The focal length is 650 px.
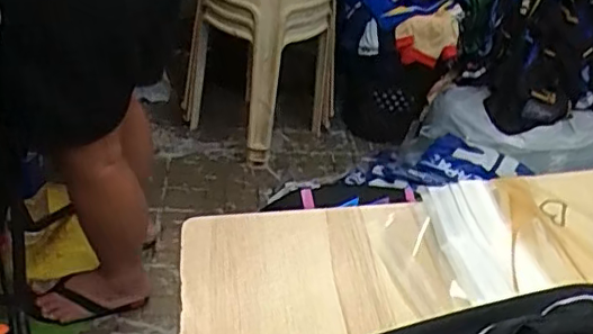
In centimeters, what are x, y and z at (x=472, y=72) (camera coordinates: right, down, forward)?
(48.0, -25.9, 180.3)

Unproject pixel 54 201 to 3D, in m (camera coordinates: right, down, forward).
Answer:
(-0.540, 0.078, 1.433)

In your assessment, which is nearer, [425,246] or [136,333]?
[425,246]

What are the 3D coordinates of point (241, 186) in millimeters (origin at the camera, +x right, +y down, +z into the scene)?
(-152, 53, 1787)

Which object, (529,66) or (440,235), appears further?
(529,66)

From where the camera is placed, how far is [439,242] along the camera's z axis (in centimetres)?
57.2

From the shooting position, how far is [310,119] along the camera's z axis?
199.5 cm

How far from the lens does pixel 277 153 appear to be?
70.98 inches

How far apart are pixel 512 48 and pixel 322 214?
1.346 m

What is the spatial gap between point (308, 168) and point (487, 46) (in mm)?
586

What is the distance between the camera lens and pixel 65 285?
4.223ft

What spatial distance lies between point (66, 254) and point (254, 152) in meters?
0.553

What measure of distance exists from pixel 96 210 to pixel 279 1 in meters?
0.671

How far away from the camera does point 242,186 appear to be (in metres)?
1.794

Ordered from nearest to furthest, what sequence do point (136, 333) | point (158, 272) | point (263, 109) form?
point (136, 333)
point (158, 272)
point (263, 109)

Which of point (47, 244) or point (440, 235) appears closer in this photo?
point (440, 235)

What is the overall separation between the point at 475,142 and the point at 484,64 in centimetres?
22.6

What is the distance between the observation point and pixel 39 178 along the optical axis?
134.4 cm

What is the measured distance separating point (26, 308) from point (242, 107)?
35.94 inches

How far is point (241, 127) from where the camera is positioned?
1945mm

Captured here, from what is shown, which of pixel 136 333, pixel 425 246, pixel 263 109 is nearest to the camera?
pixel 425 246

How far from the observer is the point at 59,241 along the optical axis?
5.044ft

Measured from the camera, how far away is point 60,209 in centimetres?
143.9
